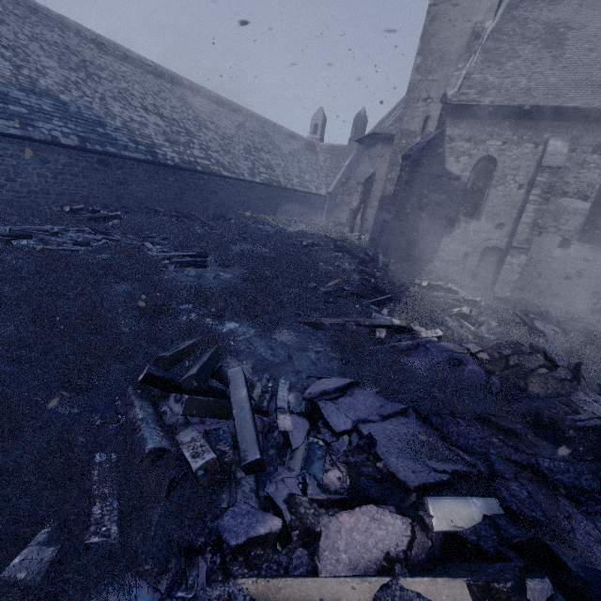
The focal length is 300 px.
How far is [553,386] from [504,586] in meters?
4.12

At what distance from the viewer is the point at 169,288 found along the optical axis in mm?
6129

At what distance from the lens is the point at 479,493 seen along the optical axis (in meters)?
2.56

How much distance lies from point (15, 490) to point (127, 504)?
78 cm

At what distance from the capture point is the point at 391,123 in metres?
20.1

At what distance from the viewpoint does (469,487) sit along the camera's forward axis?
2.79m

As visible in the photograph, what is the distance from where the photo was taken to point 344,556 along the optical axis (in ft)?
6.70

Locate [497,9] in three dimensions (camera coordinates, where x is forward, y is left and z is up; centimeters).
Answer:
(1351, -884, 1306)

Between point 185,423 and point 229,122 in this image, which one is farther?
point 229,122

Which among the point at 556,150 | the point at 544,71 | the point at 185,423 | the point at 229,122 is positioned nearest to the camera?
the point at 185,423

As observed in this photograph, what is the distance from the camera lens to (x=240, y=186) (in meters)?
21.5

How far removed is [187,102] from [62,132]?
1144 centimetres

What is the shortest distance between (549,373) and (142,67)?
25.8 metres

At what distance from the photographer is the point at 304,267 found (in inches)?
393

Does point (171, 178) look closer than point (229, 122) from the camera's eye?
Yes

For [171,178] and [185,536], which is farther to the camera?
[171,178]

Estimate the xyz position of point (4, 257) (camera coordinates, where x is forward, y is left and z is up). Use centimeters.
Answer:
(623, 615, 89)

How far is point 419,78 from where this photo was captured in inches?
598

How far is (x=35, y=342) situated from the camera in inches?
146

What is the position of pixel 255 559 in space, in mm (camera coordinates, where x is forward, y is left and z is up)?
(2143, 318, -1845)

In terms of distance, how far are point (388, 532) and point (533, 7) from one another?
20647 mm

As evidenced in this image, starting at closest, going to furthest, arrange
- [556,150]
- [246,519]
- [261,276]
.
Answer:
[246,519], [261,276], [556,150]

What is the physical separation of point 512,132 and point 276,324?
42.7 feet
